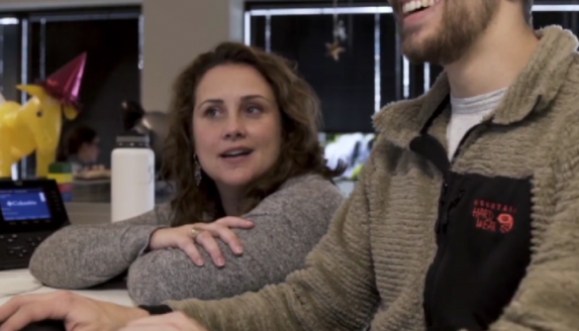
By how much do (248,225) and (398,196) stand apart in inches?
13.8

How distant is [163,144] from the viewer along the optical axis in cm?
175

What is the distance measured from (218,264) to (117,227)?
356mm

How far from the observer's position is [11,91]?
22.5 ft

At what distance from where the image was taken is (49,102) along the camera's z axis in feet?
7.05

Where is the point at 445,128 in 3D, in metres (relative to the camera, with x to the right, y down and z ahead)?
(0.23, -0.05, 1.03)

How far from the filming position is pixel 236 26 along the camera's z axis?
20.2 ft

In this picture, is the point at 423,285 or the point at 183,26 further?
the point at 183,26

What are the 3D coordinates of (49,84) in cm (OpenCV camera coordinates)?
(-71, -24, 211)

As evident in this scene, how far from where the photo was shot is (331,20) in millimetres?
6428

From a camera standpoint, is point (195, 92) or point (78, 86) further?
point (78, 86)

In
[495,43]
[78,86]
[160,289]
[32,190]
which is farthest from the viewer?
[78,86]

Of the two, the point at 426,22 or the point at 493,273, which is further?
the point at 426,22

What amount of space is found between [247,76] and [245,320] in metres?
0.67

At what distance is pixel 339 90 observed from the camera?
6.29m

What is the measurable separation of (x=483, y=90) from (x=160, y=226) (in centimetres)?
76

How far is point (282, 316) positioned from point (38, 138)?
1.39 meters

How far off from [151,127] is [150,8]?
4.09m

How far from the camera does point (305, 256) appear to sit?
49.4 inches

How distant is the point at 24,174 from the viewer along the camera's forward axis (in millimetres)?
5974

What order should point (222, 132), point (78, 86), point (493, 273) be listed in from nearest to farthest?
point (493, 273)
point (222, 132)
point (78, 86)

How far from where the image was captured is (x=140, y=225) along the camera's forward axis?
1.49 metres

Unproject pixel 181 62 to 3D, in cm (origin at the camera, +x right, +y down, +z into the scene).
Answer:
(-91, -87, 598)
